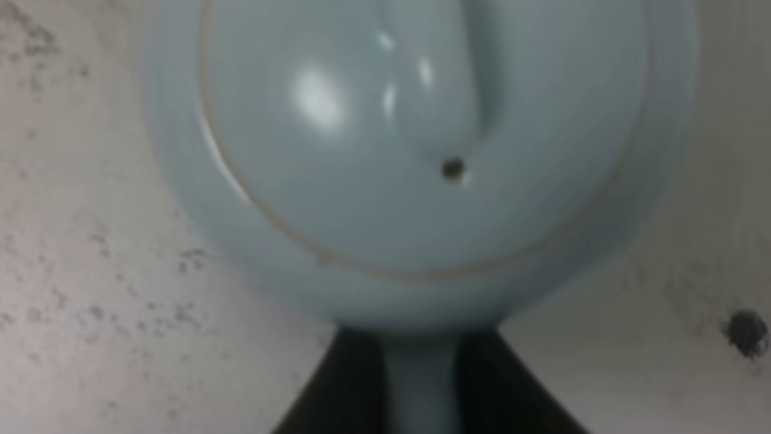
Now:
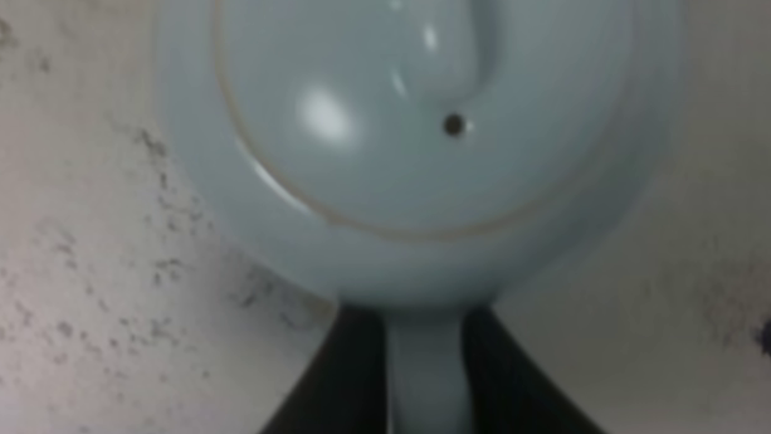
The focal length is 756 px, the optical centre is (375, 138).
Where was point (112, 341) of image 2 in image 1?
[140, 324]
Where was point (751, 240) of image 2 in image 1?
[719, 241]
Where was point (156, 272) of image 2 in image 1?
[182, 261]
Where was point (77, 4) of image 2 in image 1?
[115, 17]
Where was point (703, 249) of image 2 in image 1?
[676, 248]
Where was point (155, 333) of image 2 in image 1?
[179, 317]
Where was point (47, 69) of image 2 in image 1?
[86, 75]
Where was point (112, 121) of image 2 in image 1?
[145, 123]
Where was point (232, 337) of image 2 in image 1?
[249, 322]
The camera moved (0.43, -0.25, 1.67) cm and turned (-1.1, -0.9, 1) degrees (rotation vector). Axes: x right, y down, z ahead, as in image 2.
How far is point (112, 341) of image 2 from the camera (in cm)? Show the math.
Same point in image 1: (140, 324)
Lens distortion: small
With the camera's turn undone = (140, 324) rotated by (1.1, 0.9, -1) degrees = (157, 312)
Disparity in x = 157 − 112 = 45 px
Pixels from centre = 157 − 375 = -218 px
Depth = (focal length × move right − pixels from centre × move ahead) ÷ disparity = (756 × 0.43 − (-218) × 1.67) ÷ 45 = (325.08 − (-364.06)) ÷ 45 = 689.14 ÷ 45 = 15.3 cm
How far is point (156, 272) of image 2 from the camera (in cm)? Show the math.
Same point in image 1: (182, 261)
Lens distortion: small
With the camera's turn undone = (182, 261) rotated by (1.1, 0.9, -1) degrees = (197, 249)
Disparity in x = 197 − 156 = 41 px
Pixels from centre = 197 − 375 = -178 px
Depth = (focal length × move right − pixels from centre × move ahead) ÷ disparity = (756 × 0.43 − (-178) × 1.67) ÷ 41 = (325.08 − (-297.26)) ÷ 41 = 622.34 ÷ 41 = 15.2 cm
